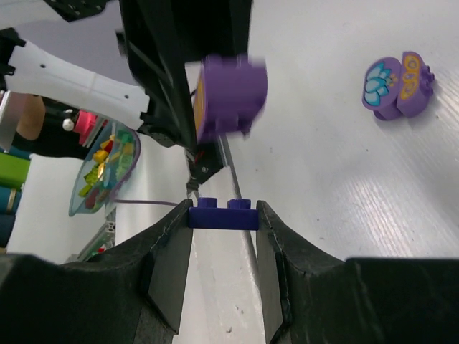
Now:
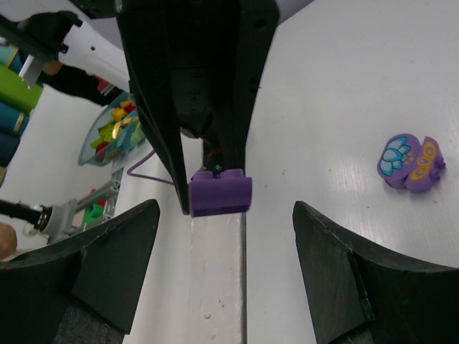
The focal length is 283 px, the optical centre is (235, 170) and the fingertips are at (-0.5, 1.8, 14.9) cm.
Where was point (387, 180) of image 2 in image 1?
[378, 112]
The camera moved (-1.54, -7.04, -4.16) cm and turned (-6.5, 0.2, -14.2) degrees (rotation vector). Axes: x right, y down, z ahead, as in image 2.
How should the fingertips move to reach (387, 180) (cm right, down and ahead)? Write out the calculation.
In image 1: (378, 112)
Lens distortion: small
With the camera's turn undone = (378, 112) rotated by (6.5, -0.2, 14.2) degrees = (394, 116)
Disparity in y = 116 − 180 = -64 px
Pixels from centre = 116 − 170 = -54 px
Depth = (focal length × move down − pixels from centre × move ahead) / disparity = (283 × (-7.04) − (-54) × (-4.16)) / (-64) = (-1992.32 − 224.64) / (-64) = -2216.96 / (-64) = 34.6 cm
Right of the camera ≈ 18.8 cm
Down from the camera ≈ 1.3 cm
From the fingertips = (right, down, depth) − fingertips = (18.8, 1.3, 34.6) − (-0.5, 1.8, 14.9) = (19.3, -0.5, 19.7) cm
Between the fingers? no
